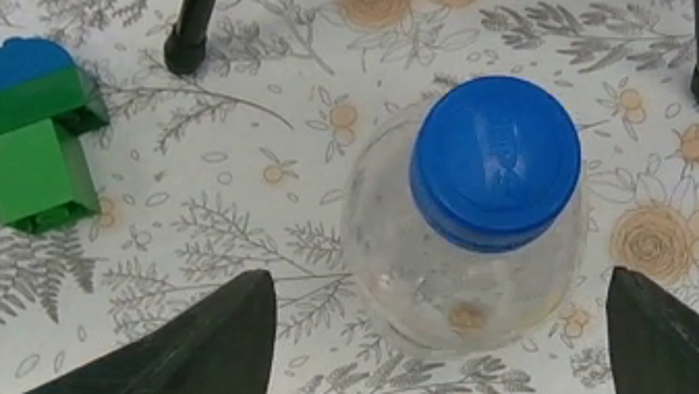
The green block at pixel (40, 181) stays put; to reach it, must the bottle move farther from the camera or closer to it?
farther
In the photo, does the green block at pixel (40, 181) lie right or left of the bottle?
left
